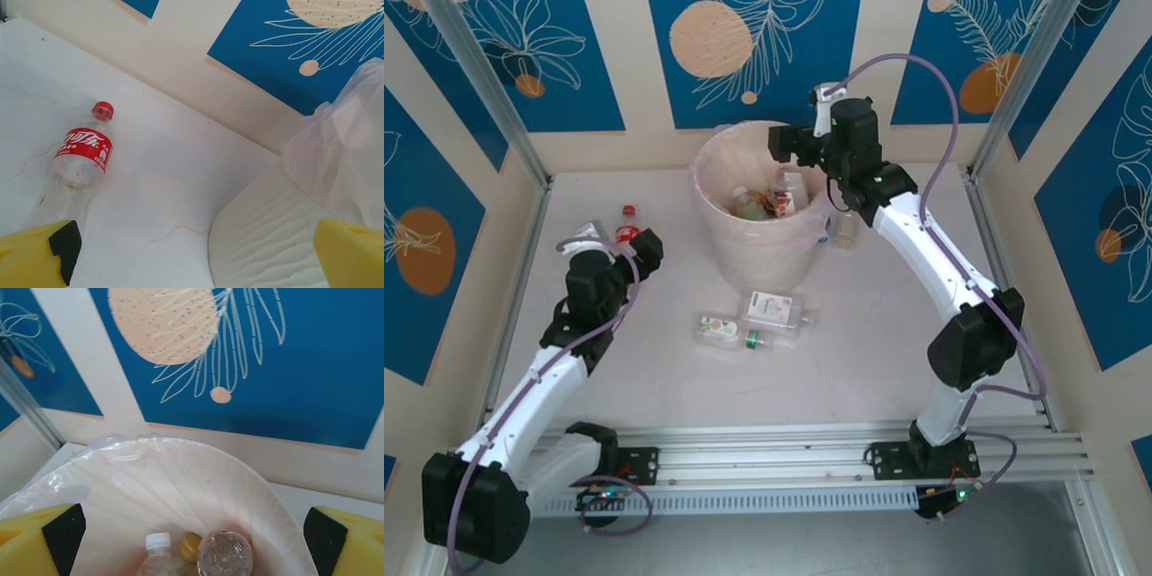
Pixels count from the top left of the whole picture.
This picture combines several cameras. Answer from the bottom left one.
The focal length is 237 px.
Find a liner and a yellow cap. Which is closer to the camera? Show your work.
Liner: pixel (149, 486), depth ≈ 27.8 cm
Yellow cap: pixel (190, 545), depth ≈ 32.2 cm
Compare the depths: 27.8 < 32.2
Closer: liner
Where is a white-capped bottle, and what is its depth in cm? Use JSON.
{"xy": [159, 552], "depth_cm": 29.8}
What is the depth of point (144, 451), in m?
0.245
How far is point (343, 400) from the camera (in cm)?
32.7
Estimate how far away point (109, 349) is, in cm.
42.5
